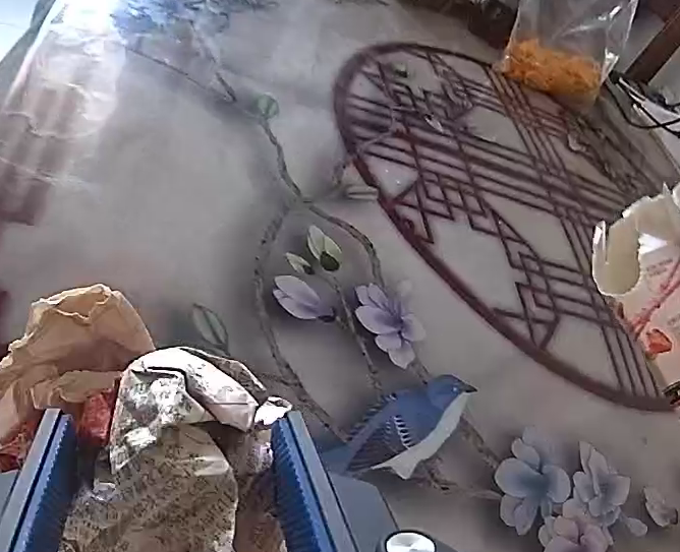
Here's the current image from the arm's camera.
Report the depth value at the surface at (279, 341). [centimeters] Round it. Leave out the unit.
30
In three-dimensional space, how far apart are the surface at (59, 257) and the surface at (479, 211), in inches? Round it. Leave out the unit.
12
